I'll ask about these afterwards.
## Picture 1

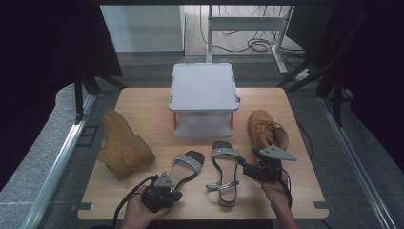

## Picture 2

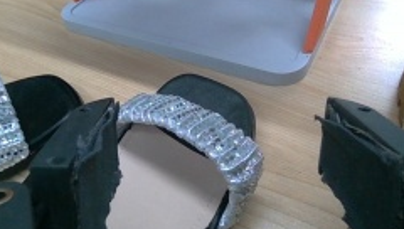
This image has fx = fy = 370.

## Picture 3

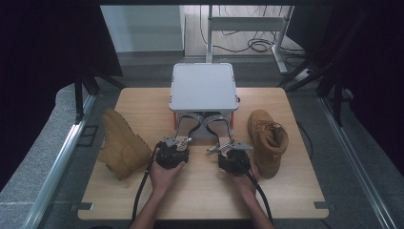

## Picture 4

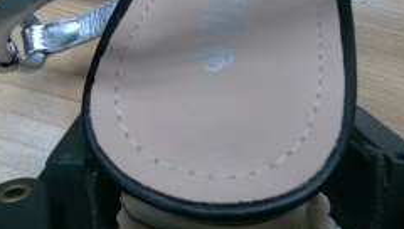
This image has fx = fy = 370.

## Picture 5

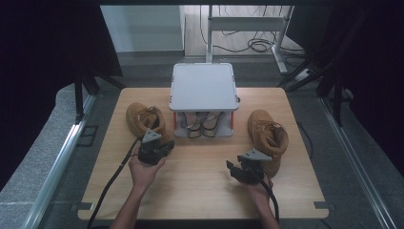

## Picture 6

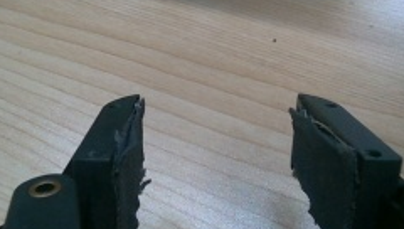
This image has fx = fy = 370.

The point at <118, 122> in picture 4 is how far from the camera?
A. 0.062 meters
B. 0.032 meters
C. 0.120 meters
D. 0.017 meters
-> A
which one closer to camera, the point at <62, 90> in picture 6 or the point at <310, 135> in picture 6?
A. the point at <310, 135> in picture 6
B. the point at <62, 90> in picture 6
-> A
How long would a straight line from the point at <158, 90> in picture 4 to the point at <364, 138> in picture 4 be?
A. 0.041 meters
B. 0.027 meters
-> A
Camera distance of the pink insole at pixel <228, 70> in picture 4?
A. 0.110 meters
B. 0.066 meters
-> B
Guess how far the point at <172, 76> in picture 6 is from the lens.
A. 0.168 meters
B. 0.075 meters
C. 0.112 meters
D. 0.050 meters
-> A
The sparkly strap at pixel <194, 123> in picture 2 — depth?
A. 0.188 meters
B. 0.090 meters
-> A
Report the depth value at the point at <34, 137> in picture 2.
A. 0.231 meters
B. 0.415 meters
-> A
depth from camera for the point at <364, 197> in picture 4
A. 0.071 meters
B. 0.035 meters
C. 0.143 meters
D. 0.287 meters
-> A
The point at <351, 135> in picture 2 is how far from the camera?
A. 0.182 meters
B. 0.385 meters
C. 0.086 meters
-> C
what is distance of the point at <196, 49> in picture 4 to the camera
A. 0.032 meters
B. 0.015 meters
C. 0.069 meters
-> C
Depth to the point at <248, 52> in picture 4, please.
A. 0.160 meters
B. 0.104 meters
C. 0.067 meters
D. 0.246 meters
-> C
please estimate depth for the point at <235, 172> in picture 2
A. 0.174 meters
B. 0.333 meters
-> A
